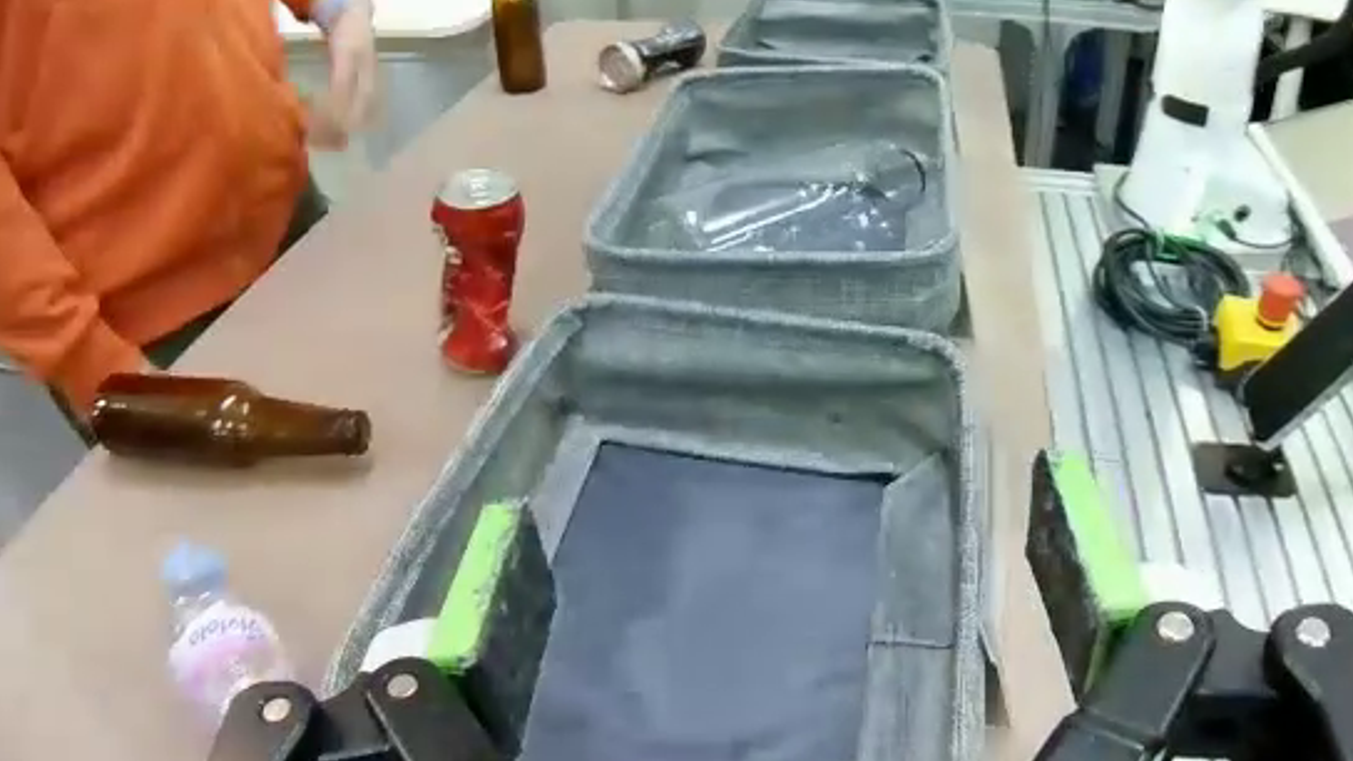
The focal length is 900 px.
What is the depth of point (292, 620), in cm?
38.7
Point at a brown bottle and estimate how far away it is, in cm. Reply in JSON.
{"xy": [516, 21], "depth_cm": 93.0}
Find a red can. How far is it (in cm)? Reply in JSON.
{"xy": [478, 212], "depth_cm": 49.6}
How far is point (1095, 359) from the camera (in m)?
0.77
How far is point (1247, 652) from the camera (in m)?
0.09
